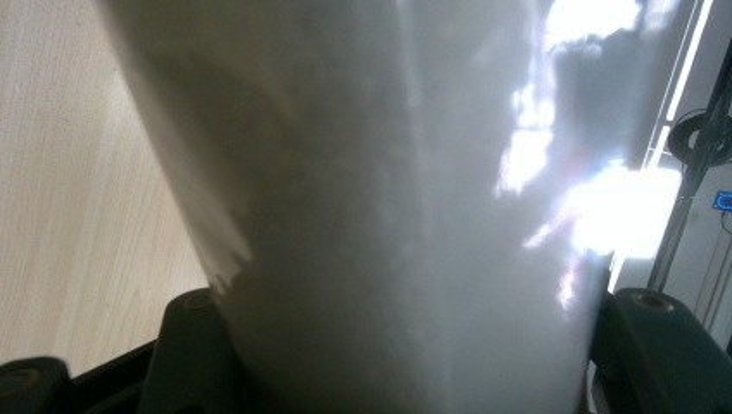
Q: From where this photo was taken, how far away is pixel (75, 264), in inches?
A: Around 8.3 in.
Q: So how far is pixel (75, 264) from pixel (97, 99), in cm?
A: Somewhere around 9.5 cm.
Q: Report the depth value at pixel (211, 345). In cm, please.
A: Depth: 6.5 cm.
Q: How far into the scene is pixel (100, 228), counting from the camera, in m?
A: Approximately 0.224 m.
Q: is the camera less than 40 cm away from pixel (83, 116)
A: yes
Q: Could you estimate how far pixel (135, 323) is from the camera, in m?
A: It's about 0.290 m away.
